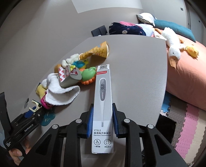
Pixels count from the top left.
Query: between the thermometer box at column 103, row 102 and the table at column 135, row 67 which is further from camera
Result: The table.
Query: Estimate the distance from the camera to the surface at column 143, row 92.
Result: 13.4 centimetres.
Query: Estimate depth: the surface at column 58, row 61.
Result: 38.6 centimetres.
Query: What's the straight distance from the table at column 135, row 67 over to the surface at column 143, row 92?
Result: 7.5 centimetres.
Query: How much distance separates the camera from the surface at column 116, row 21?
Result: 64.9 centimetres.
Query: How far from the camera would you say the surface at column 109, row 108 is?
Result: 10.1 centimetres.
